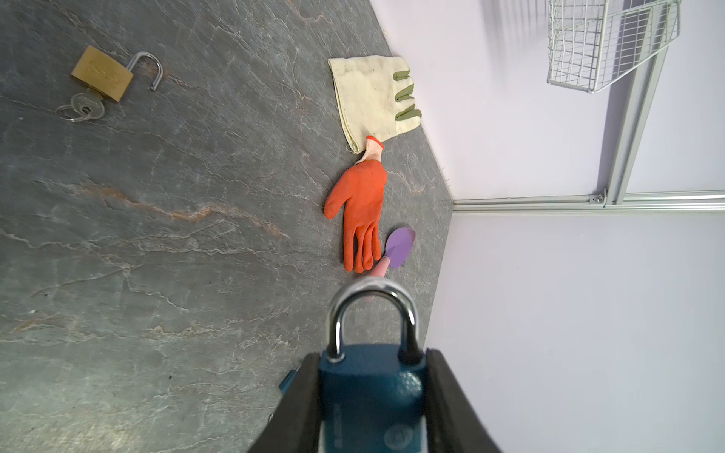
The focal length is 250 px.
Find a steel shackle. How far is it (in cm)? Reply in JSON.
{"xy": [371, 285], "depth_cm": 8.8}
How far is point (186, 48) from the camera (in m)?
0.225
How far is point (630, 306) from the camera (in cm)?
54.9
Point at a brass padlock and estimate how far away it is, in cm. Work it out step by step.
Position in the image: (96, 70)
Edges: (94, 88), (112, 58)
Apparent span = sqrt((112 - 94)^2 + (88 - 58)^2) = 35 px
Actual span ≈ 2.4 cm
Depth = focal length * actual span / apparent span = 250 * 2.4 / 35 = 17.1 cm
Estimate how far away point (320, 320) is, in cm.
35.9
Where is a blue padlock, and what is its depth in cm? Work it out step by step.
Position in the image: (371, 376)
Edges: (319, 365), (426, 365)
Apparent span = 426 - 319 = 107 px
Actual span ≈ 3.5 cm
Depth = focal length * actual span / apparent span = 250 * 3.5 / 107 = 8.2 cm
